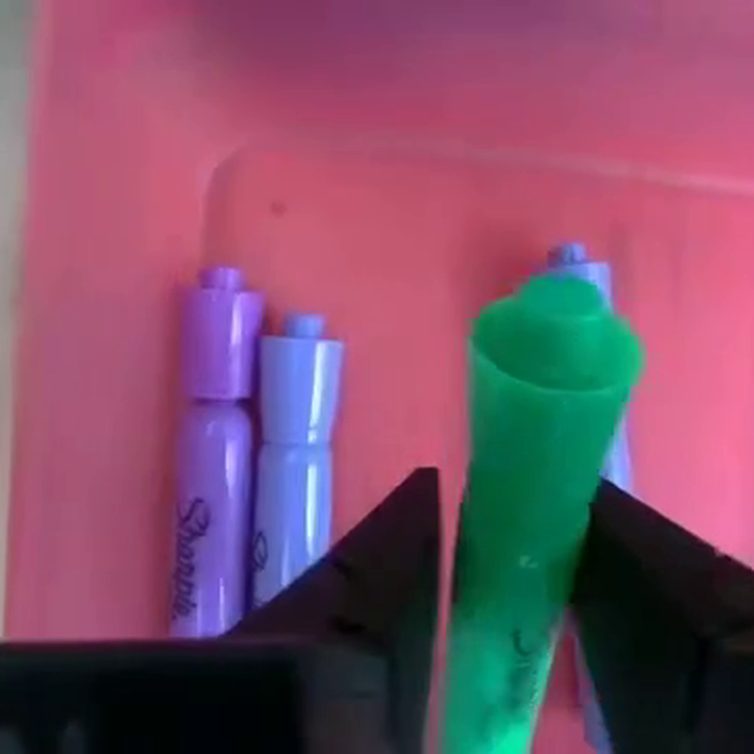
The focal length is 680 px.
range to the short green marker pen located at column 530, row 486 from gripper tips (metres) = 0.03
